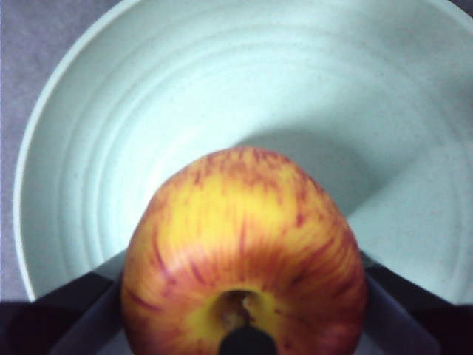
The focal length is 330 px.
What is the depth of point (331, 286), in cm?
7.6
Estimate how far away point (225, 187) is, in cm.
7.7
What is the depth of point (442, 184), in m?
0.129
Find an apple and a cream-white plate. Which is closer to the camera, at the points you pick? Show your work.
Apple: at (240, 243), depth ≈ 7.1 cm
Cream-white plate: at (355, 88), depth ≈ 12.0 cm
Comparison: 7.1 < 12.0
Closer to the camera: apple
